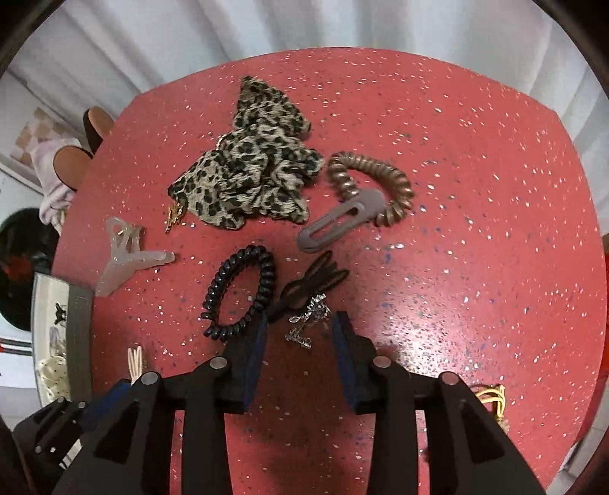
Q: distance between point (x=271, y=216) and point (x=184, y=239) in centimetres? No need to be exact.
7 cm.
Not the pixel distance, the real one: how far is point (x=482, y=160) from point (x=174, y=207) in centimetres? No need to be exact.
26 cm.
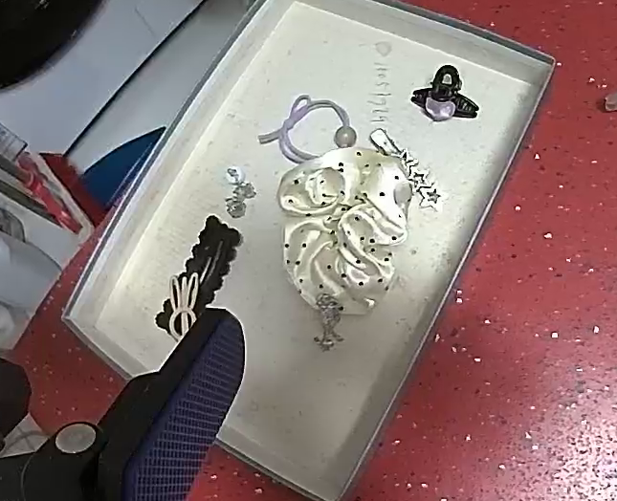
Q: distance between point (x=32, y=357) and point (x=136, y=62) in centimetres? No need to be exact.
86 cm.
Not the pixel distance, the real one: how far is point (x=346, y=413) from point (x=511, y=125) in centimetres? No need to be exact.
20 cm.
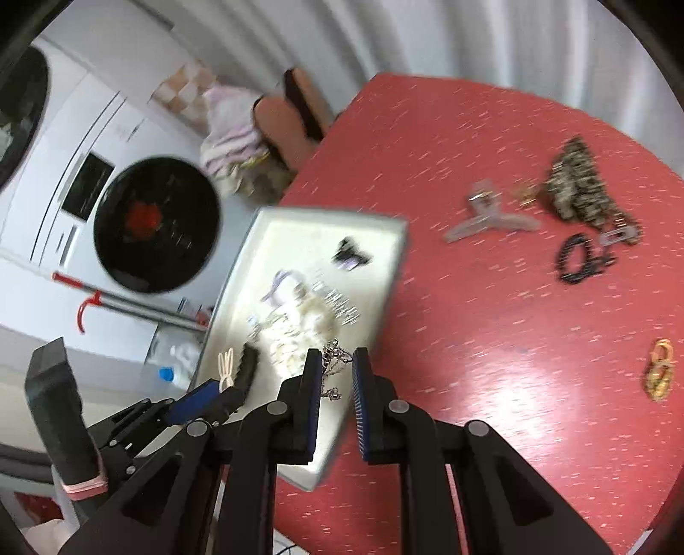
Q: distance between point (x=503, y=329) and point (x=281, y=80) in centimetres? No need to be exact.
90 cm.
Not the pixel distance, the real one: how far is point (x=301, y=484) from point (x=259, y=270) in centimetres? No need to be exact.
27 cm.
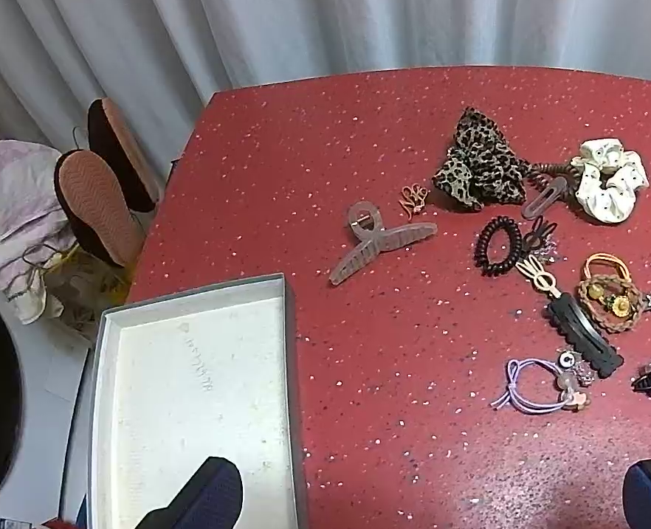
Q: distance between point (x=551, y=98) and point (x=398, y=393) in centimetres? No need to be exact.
42 cm.
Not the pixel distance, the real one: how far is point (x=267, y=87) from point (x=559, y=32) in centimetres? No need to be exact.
42 cm.
